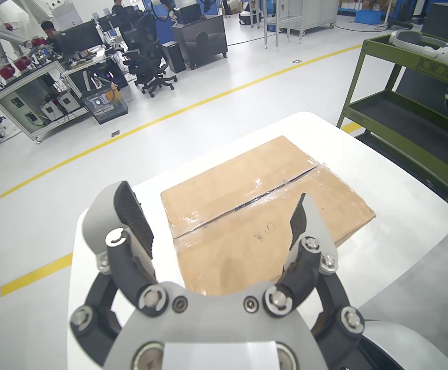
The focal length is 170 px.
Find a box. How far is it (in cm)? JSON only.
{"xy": [229, 216], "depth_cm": 27.6}
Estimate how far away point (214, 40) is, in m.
2.956
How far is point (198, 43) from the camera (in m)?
2.890
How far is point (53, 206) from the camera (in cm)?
156.6
